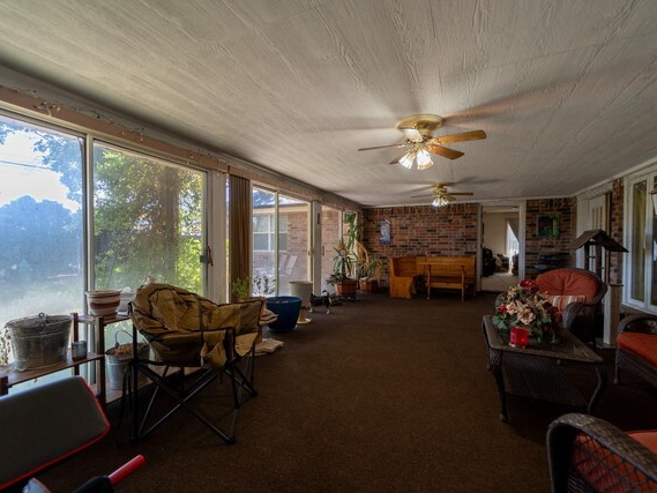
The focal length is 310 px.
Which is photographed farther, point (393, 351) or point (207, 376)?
point (393, 351)

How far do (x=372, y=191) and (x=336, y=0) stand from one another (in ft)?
16.0

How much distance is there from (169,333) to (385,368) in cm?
192

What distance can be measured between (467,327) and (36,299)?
4.61 meters

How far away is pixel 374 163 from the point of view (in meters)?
4.04

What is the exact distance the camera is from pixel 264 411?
220cm

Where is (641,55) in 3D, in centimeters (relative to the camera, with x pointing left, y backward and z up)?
(-173, -174, 105)

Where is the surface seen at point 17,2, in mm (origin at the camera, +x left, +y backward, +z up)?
(1371, -1372, 1076)

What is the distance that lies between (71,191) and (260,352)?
2187 millimetres

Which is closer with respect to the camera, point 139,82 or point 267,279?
point 139,82

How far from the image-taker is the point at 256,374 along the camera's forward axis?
2821 mm

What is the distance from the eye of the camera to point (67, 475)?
1.63 meters

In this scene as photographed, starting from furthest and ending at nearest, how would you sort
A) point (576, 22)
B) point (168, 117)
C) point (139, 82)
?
point (168, 117) > point (139, 82) > point (576, 22)

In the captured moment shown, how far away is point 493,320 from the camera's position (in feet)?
8.41

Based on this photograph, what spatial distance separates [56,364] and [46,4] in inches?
73.4

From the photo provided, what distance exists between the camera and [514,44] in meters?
1.63

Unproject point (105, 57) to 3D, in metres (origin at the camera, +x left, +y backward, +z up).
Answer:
(1.26, -1.76, 1.07)

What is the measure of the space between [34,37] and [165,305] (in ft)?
5.43

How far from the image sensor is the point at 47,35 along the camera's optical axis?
158 cm

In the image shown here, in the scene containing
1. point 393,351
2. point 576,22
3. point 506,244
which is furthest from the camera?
point 506,244

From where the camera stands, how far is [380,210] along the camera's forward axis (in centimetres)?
837

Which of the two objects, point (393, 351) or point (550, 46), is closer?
point (550, 46)

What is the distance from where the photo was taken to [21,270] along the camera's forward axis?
2.04m
